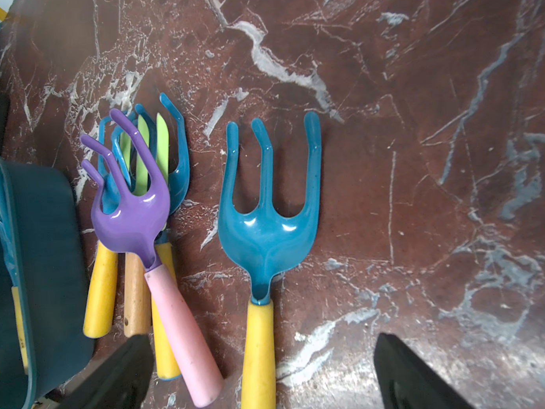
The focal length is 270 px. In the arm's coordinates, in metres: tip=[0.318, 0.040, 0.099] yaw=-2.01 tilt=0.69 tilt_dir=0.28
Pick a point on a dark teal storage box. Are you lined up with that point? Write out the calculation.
Dark teal storage box: at (53, 286)
Spot straight below the gripper: (329, 284)
Error right in the picture ≈ -0.267 m
Error up in the picture ≈ -0.029 m
Picture right, in the arm's axes = (cos(yaw), sin(yaw)) = (cos(-2.01), sin(-2.01)) = (-0.425, -0.905)
Picture up, in the arm's axes = (-sin(yaw), cos(yaw)) = (0.905, -0.425)
Move = error right · picture right + error up · picture up = -0.267 · (-0.425, -0.905) + (-0.029) · (0.905, -0.425) = (0.087, 0.254) m
Target = tip + move = (0.318, 0.040) + (0.087, 0.254) = (0.405, 0.294) m
Distance to move = √(0.087² + 0.254²) = 0.268 m
Lined up (within 0.02 m)? 0.268 ≥ 0.02, so no
